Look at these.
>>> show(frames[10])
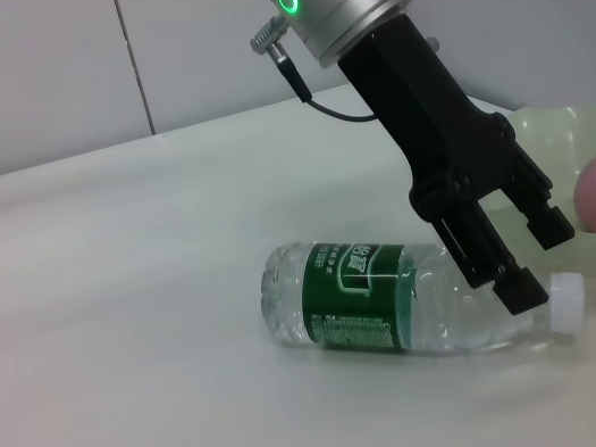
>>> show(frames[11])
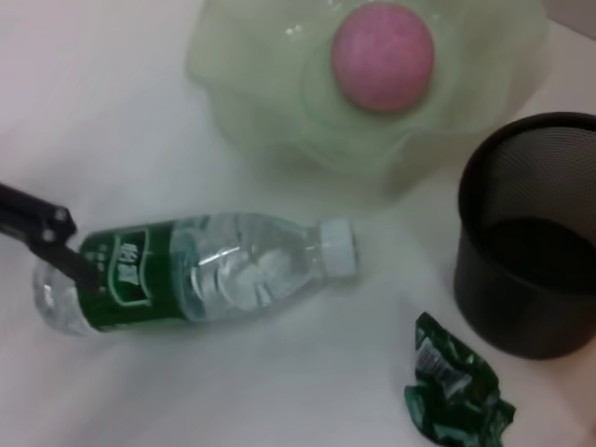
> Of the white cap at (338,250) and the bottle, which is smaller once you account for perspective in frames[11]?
The white cap.
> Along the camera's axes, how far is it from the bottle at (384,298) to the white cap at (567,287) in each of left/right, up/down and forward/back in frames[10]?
3.8in to the right, 0.3in up and 0.2in back.
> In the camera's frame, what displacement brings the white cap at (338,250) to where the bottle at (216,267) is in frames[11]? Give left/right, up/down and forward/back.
2.6in to the left, 0.3in down and 0.1in back.
